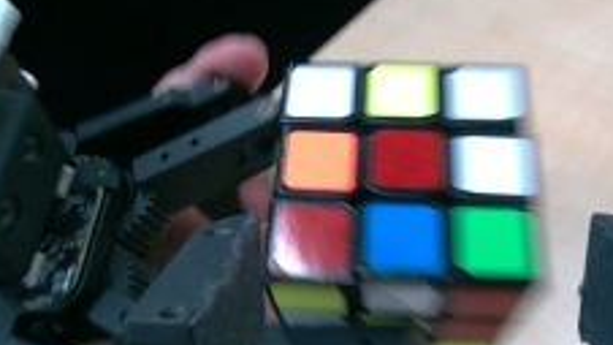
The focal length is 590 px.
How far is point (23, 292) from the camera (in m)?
0.158
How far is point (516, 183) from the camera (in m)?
0.129
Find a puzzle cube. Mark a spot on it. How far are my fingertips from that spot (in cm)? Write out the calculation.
Where the fingertips would meet: at (422, 254), depth ≈ 11.2 cm
Puzzle cube: at (402, 224), depth ≈ 12.4 cm
Forward = object depth - fingertip depth = 12.4 - 11.2 = 1.2 cm
Right of the fingertips ≈ -0.3 cm
Down from the fingertips ≈ -0.6 cm
Distance = sqrt(forward^2 + right^2 + down^2) = sqrt(1.2^2 + (-0.3)^2 + (-0.6)^2) = 1.4 cm
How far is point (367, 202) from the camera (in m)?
0.128
